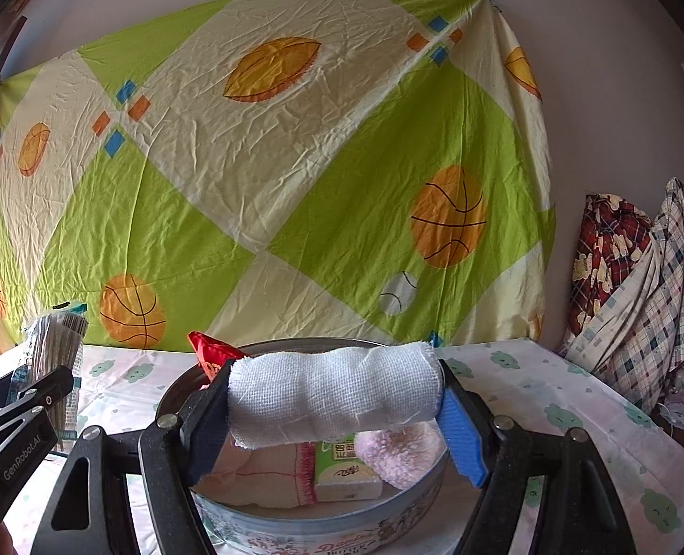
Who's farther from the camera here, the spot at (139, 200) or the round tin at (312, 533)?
The spot at (139, 200)
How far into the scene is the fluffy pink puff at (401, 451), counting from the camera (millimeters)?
170 millimeters
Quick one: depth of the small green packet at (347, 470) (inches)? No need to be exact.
7 inches
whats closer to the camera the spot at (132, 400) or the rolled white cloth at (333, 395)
The rolled white cloth at (333, 395)
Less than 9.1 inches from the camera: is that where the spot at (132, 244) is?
No
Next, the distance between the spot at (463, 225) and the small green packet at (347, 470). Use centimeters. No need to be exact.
39 centimeters
